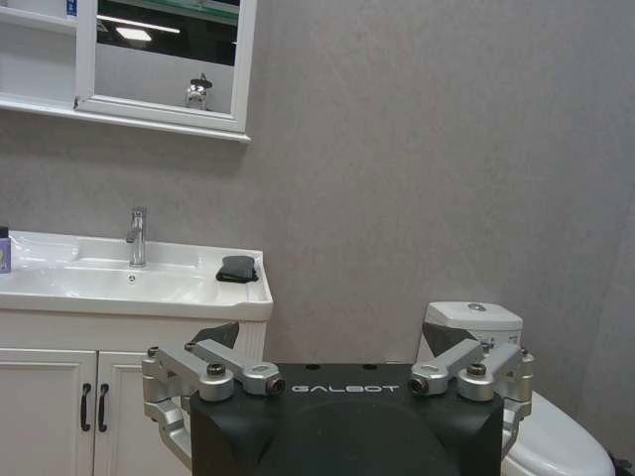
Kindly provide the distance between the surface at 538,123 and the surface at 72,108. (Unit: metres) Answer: About 1.57 m
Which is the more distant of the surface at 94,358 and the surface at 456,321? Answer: The surface at 456,321
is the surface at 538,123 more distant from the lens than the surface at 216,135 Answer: Yes
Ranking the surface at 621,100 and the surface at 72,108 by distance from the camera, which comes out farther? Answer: The surface at 621,100
